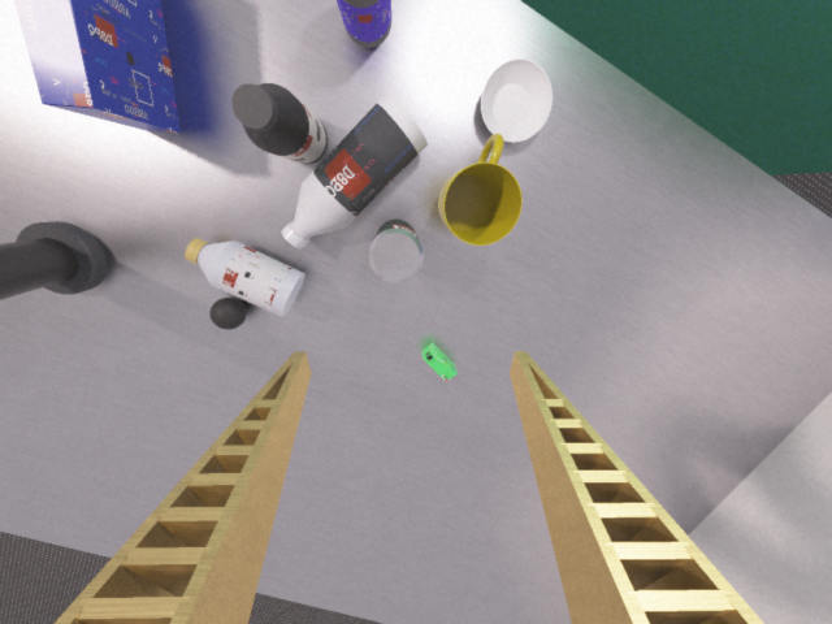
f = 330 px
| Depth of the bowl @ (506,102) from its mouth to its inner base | 0.018 metres |
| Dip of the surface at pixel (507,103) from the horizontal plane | 0 deg |
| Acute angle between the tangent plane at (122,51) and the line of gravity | 0 deg |
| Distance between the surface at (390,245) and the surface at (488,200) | 0.183 metres |
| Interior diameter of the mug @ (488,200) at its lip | 0.080 metres |
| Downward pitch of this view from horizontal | 70 deg |
